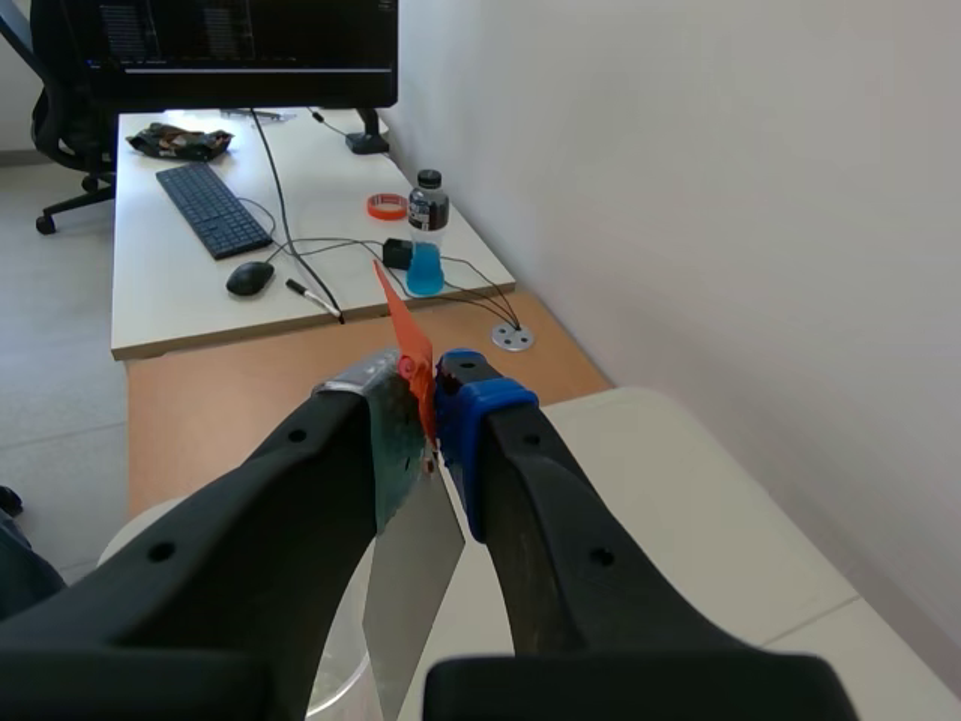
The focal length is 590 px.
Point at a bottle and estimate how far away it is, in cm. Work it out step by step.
Location: (428, 209)
Edge pixels: (426, 295), (429, 170)
Size in pixels = sqrt((429 - 426)^2 + (295 - 170)^2) = 125 px
Actual size: about 22.2 cm
Depth = focal length * actual size / size in pixels = 590 * 22.2 / 125 = 104.8 cm
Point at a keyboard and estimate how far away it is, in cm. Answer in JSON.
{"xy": [204, 202], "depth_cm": 120.8}
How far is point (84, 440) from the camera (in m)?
1.566
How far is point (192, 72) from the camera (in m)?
1.140
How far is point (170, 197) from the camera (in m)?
1.227
